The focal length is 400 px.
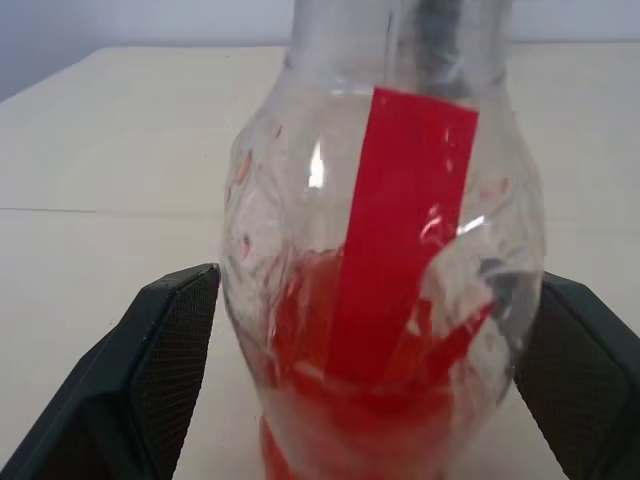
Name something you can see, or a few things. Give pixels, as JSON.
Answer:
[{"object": "bottle", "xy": [401, 251]}]

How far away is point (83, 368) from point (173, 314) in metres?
0.016

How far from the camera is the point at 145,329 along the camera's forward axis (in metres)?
0.065

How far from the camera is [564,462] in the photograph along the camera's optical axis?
0.232 ft

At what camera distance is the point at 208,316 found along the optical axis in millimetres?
91

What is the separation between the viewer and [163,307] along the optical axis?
0.070 metres

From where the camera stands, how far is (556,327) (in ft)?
0.242

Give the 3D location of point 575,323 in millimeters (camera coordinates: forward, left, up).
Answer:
(69, -45, -14)

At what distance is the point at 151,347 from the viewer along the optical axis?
6.3cm

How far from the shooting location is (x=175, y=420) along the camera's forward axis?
0.070m

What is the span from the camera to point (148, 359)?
6.2 centimetres

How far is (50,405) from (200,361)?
3.0 centimetres

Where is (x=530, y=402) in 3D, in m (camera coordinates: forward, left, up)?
(0.081, -0.043, -0.033)
